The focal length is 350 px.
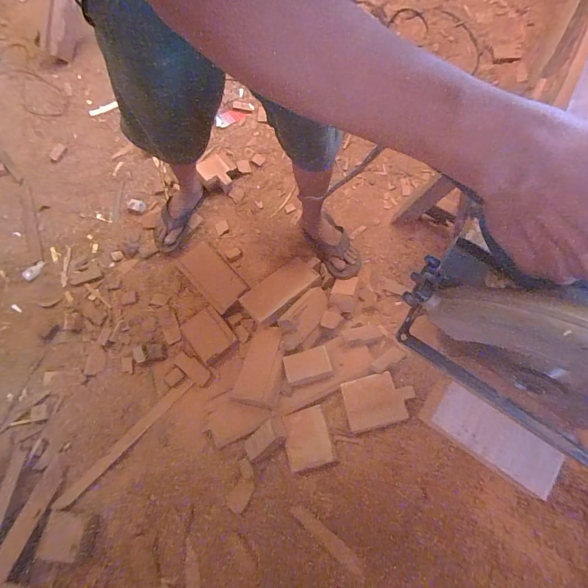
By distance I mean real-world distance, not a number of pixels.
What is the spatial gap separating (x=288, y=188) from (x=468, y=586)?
45.63 inches

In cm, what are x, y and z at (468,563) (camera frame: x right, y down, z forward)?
(32.9, 50.9, 66.0)

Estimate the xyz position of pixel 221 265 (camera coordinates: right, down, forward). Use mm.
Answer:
(-240, -95, 1161)

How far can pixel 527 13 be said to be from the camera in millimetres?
1630

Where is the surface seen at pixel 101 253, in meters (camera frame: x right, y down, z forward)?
(-0.690, -0.145, 1.253)

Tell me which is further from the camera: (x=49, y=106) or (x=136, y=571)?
(x=49, y=106)

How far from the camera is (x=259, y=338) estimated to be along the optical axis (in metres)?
1.042

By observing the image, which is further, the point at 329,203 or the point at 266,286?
the point at 329,203

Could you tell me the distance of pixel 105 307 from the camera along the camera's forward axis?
117.7 centimetres

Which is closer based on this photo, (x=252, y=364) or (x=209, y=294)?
(x=252, y=364)

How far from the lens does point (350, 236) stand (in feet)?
3.863

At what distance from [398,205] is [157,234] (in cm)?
85.1

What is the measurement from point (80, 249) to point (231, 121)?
74.1 cm

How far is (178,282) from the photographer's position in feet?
3.803

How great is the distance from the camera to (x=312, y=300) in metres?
1.048

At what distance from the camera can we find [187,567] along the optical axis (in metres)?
0.984

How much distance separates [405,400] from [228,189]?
889mm

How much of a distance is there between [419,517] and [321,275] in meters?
0.664

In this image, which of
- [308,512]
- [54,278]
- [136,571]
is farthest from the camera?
[54,278]

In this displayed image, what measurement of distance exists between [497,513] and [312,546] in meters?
0.484

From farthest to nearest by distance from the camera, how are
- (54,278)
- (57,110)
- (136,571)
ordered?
(57,110), (54,278), (136,571)

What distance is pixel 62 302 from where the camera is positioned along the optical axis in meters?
1.211

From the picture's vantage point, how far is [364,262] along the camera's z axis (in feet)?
3.668
